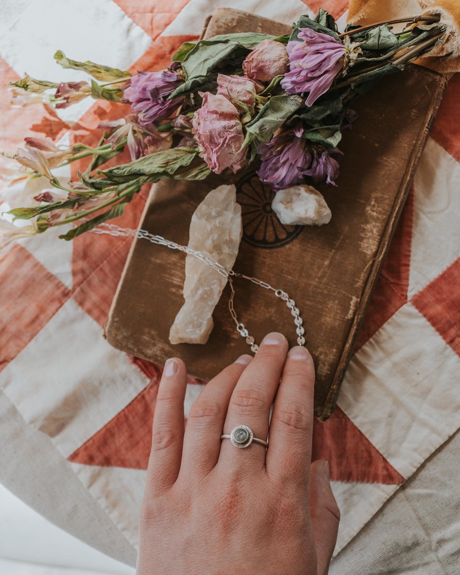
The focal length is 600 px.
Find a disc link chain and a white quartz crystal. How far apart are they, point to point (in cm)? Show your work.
Disc link chain: pixel (219, 269), depth: about 32.0 cm
White quartz crystal: pixel (200, 275), depth: about 31.8 cm
Difference across the image: about 1.1 cm
Depth difference = 32.0 - 31.8 = 0.2 cm
Straight-line distance = sqrt(difference across the image^2 + depth difference^2) = sqrt(1.1^2 + 0.2^2) = 1.1 cm
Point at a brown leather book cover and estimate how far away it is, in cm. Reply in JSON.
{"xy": [287, 250], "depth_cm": 32.7}
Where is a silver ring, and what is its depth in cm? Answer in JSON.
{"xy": [242, 437], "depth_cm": 28.3}
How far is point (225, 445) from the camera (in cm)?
28.7
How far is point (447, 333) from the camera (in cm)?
34.5
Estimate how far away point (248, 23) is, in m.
0.333
